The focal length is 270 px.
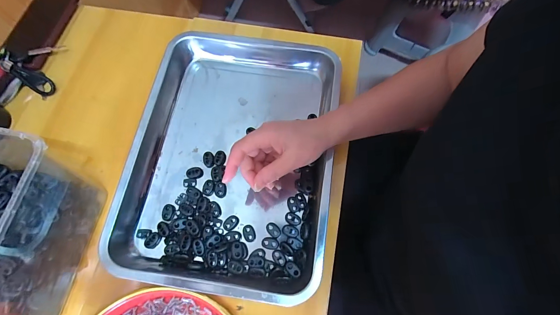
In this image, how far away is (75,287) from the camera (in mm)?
354

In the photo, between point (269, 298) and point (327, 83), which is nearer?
point (269, 298)

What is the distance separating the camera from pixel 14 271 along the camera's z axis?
331 millimetres

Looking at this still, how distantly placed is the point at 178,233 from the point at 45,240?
16.9 cm

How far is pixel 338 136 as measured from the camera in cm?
33.1

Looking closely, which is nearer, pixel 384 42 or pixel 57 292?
pixel 57 292

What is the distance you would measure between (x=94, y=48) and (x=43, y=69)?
9.7cm

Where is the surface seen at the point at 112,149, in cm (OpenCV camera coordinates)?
(-28.7, -1.4, 46.6)

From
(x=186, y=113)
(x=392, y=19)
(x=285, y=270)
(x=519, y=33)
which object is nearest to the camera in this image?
(x=519, y=33)

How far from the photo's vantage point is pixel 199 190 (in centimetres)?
38.4

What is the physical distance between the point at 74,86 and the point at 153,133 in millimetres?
169

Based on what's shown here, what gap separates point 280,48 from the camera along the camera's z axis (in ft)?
1.42

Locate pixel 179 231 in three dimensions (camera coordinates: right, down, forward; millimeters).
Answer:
(-133, 97, 360)

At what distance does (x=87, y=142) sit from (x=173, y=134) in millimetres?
161

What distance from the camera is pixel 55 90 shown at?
0.47 metres

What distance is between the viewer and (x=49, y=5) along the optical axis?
21.43 inches

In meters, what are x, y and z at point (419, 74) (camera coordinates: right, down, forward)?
(0.188, -0.112, 0.371)

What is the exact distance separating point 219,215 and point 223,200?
2.0 cm

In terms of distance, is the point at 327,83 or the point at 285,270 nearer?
the point at 285,270

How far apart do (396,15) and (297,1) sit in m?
0.39

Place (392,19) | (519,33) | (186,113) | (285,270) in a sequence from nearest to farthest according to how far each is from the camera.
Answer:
(519,33) < (285,270) < (186,113) < (392,19)

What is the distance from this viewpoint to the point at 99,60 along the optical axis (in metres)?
0.48

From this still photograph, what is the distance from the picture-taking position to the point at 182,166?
39.4 cm
